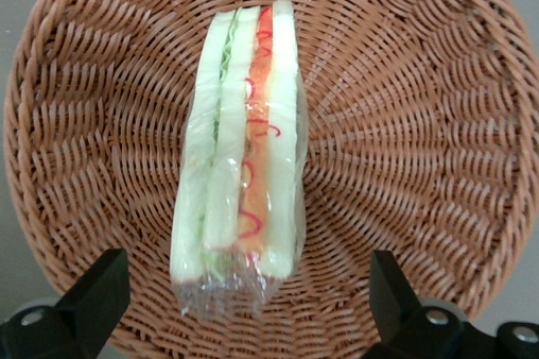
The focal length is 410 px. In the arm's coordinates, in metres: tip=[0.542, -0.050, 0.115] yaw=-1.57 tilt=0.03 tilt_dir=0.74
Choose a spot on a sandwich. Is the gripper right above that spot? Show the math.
Sandwich: at (239, 161)
Going straight down, the gripper lands at: (252, 256)
Gap right in the image: about -0.006 m
Gap up in the image: about 0.036 m
Image right, in the arm's axes = (cos(yaw), sin(yaw)) = (cos(-1.57), sin(-1.57)) = (0.001, -1.000)
Image up, in the arm's axes = (-sin(yaw), cos(yaw)) = (1.000, 0.001)
Move = gap right * image right + gap up * image up = -0.006 * (0.001, -1.000) + 0.036 * (1.000, 0.001) = (0.036, 0.006) m
Goal = tip + move = (0.542, -0.050) + (0.036, 0.006) = (0.578, -0.044) m
Length of the move = sqrt(0.036^2 + 0.006^2) = 0.036 m
Lined up (within 0.02 m)? 0.036 >= 0.02, so no
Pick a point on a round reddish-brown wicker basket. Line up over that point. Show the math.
Round reddish-brown wicker basket: at (418, 75)
Going straight down, the gripper lands at: (252, 256)
Gap right in the image: about 0.094 m
Gap up in the image: about 0.068 m
Image right, in the arm's axes = (cos(yaw), sin(yaw)) = (cos(-1.57), sin(-1.57)) = (0.001, -1.000)
Image up, in the arm's axes = (-sin(yaw), cos(yaw)) = (1.000, 0.001)
Move = gap right * image right + gap up * image up = 0.094 * (0.001, -1.000) + 0.068 * (1.000, 0.001) = (0.068, -0.094) m
Goal = tip + move = (0.542, -0.050) + (0.068, -0.094) = (0.610, -0.144) m
Length of the move = sqrt(0.068^2 + (-0.094)^2) = 0.116 m
Lined up to begin with (within 0.02 m)? 0.116 >= 0.02, so no
